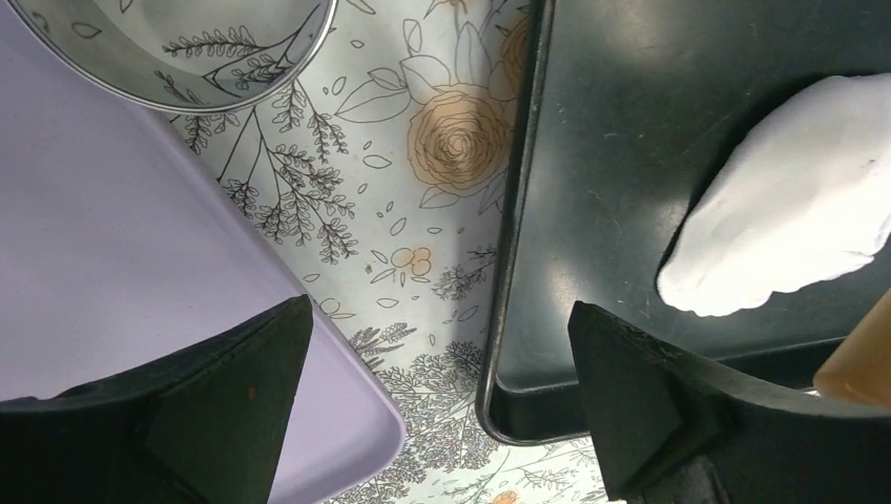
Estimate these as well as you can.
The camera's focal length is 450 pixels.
To slip past the black tray at (669, 70) without contact, should the gripper travel along the left or right part of the frame? -> left
If someone said the camera shows the wooden rolling pin at (852, 378) on the gripper's right, would you disagree or agree? -> agree
